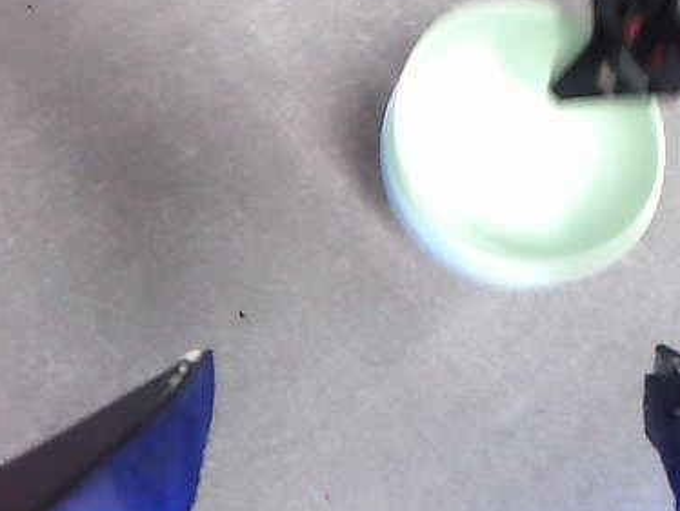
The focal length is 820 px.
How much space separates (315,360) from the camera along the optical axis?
474 mm

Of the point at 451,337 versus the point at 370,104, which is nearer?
the point at 451,337

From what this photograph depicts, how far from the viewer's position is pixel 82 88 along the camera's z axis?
524 mm

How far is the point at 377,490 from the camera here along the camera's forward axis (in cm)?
45.4

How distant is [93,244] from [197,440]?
40.4cm

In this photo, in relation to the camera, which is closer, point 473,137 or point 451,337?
point 473,137

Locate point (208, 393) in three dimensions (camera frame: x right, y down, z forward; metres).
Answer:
(-0.018, 0.019, 0.115)

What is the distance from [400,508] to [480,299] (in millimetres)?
125

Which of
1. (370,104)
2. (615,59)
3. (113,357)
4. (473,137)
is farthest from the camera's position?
(370,104)

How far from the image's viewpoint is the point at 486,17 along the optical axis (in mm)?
421

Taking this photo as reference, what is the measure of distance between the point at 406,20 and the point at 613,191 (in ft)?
0.663

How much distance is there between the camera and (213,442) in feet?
1.510

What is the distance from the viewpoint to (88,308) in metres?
0.483

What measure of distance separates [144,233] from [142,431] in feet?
1.366

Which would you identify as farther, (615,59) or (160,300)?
(160,300)

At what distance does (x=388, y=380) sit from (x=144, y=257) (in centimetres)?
15.7

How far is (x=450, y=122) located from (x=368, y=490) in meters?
0.203

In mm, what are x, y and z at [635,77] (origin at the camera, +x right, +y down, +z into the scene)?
(145, -88, 390)

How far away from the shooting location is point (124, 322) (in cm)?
48.0

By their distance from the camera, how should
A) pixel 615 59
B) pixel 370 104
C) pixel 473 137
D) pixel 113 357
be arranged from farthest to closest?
1. pixel 370 104
2. pixel 113 357
3. pixel 473 137
4. pixel 615 59

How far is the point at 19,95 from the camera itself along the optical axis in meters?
0.523

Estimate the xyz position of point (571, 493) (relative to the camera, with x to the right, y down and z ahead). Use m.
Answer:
(0.024, 0.025, 0.085)

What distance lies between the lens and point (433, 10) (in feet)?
1.793
